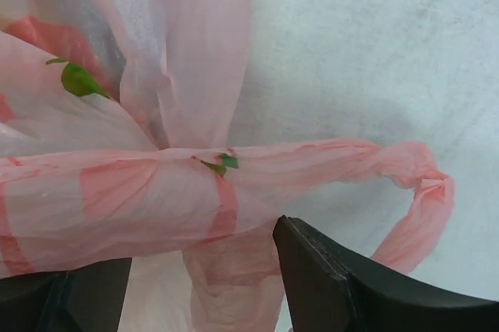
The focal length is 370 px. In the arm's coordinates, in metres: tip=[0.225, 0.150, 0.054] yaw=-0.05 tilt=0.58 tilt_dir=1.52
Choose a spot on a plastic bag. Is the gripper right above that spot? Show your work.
Plastic bag: at (160, 42)
Spot straight below the gripper: (199, 181)
Gap right in the image ≈ -0.015 m
Gap up in the image ≈ 0.069 m
Image right, in the arm's axes = (cos(yaw), sin(yaw)) = (cos(-0.05), sin(-0.05)) = (0.999, -0.050)
Image up, in the arm's axes = (-sin(yaw), cos(yaw)) = (0.050, 0.999)
Move = gap right × image right + gap up × image up = -0.015 × (0.999, -0.050) + 0.069 × (0.050, 0.999) = (-0.012, 0.070) m
Goal = tip + move = (0.225, 0.150) + (-0.012, 0.070) = (0.213, 0.220) m
Distance to move = √((-0.012)² + 0.070²) = 0.071 m
Lined up (within 0.02 m)? 0.071 ≥ 0.02, so no
